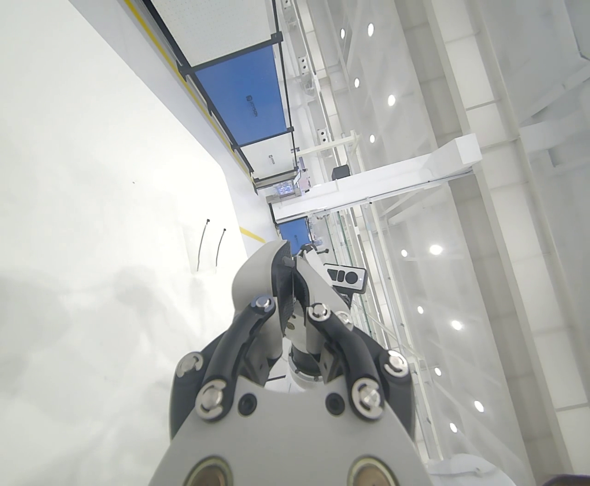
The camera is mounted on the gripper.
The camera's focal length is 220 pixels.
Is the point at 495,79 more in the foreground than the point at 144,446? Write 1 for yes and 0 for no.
0
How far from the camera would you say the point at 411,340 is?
roughly 4.49 meters
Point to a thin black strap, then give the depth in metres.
202,244, 0.47 meters
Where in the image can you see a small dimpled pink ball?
no small dimpled pink ball in view
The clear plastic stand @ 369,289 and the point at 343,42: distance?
not visible
